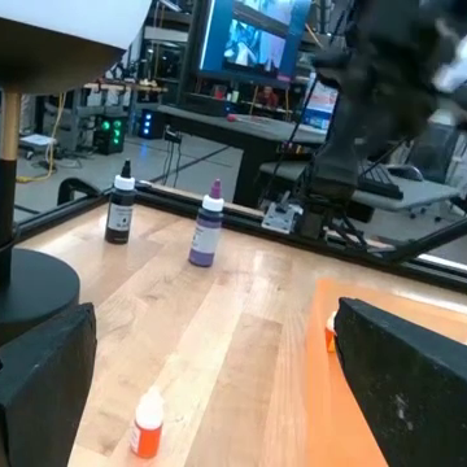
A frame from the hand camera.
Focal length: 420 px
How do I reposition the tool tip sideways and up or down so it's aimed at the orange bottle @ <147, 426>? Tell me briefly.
Shift it 0.028 m to the left and 0.153 m down.
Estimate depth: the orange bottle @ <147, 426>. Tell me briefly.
The orange bottle @ <147, 426> sits about 0.272 m away.
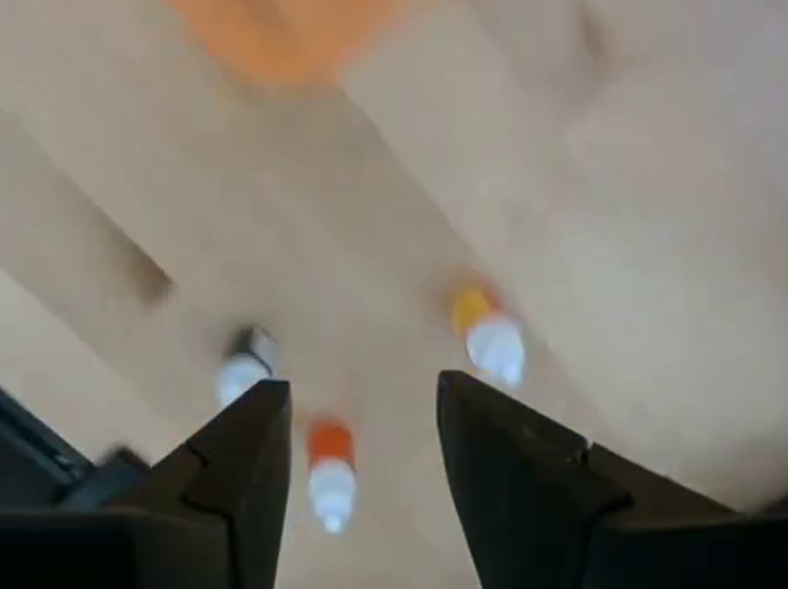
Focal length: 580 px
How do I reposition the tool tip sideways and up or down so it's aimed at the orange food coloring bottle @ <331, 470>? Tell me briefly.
Shift it 0.002 m to the left and 0.089 m down.
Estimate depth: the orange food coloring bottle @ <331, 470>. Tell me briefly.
The orange food coloring bottle @ <331, 470> sits about 0.226 m away.
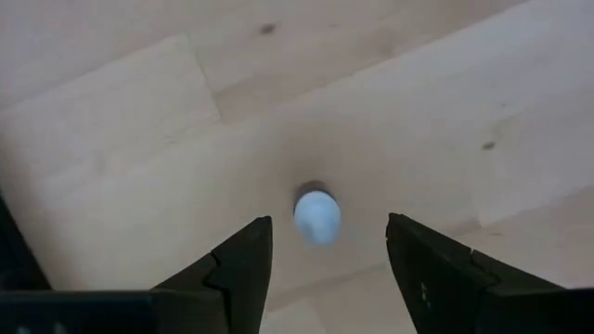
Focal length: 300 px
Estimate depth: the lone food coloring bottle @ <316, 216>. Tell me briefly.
The lone food coloring bottle @ <316, 216> sits about 0.123 m away.
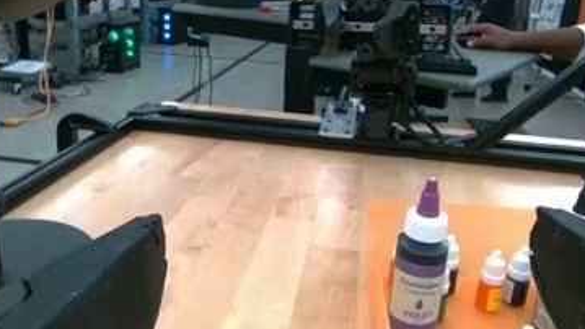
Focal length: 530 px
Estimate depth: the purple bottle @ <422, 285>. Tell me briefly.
The purple bottle @ <422, 285> sits about 0.352 m away.
